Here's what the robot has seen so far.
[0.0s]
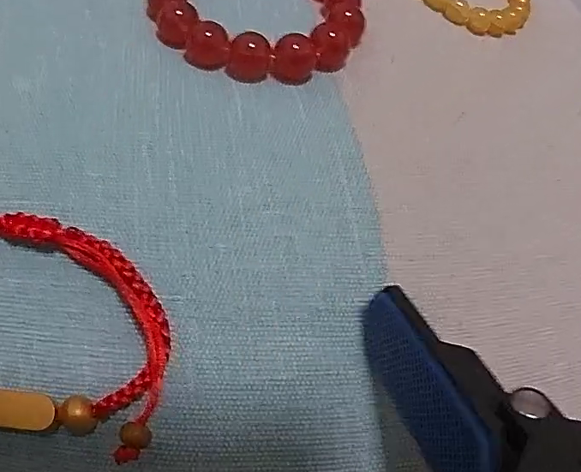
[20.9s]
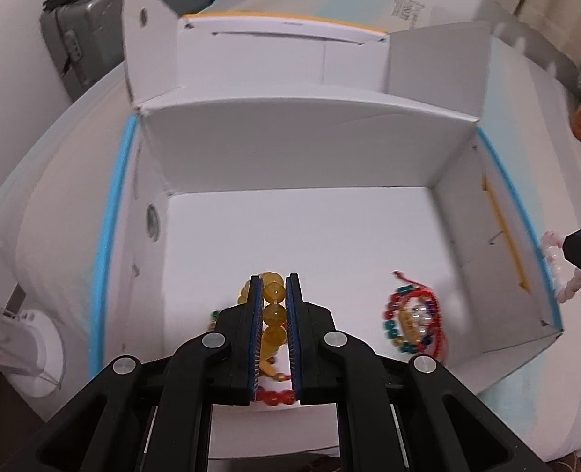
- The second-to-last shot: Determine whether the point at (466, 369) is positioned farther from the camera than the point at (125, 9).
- no
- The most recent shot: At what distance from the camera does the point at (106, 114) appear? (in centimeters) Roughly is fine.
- 31 cm
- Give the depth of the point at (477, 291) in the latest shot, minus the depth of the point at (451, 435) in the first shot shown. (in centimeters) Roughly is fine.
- 19 cm
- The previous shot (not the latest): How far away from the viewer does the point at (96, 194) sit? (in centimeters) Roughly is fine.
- 12 cm
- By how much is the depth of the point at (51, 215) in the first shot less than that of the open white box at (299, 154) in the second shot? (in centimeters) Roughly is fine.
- 15 cm
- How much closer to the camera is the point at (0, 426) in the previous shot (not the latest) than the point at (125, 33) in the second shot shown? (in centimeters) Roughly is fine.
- 6 cm
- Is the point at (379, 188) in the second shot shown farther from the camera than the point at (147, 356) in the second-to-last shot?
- yes
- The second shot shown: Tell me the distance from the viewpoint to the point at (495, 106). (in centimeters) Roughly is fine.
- 49 cm
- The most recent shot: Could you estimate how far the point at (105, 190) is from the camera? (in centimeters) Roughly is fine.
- 27 cm
